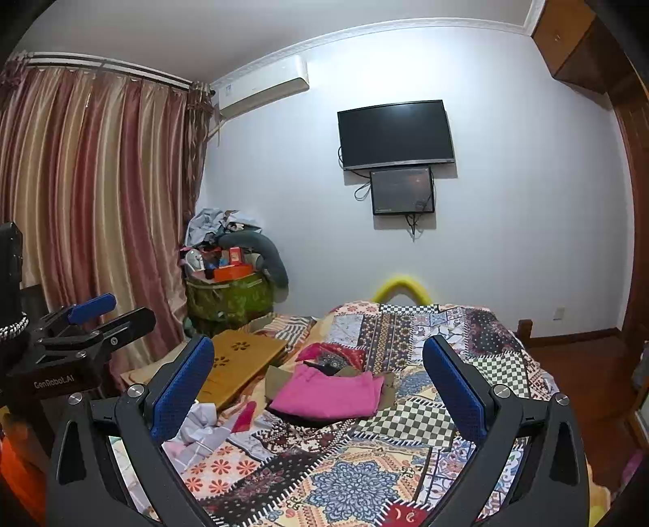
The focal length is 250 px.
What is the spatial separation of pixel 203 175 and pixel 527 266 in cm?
279.7

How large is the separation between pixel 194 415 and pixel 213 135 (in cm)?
234.3

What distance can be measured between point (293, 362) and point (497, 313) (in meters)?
1.440

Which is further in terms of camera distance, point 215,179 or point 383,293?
point 215,179

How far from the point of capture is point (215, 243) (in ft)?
6.231

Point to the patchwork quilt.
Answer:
(357, 483)

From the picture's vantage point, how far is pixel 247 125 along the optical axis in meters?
1.855

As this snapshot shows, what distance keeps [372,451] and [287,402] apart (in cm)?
24.7

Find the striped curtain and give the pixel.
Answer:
(93,211)

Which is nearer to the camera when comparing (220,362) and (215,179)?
(220,362)

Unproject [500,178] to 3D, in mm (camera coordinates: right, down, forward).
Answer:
(1169, -576, 1211)

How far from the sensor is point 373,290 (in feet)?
5.609

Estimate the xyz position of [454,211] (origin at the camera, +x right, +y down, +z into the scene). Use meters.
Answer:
(0.863, -0.367, 1.388)

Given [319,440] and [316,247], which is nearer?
[319,440]

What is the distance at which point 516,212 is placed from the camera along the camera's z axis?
47.59 inches

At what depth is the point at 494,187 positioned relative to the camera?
48.89 inches

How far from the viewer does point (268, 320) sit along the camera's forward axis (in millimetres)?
1276

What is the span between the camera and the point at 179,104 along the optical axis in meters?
1.696

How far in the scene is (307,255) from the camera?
73.10 inches
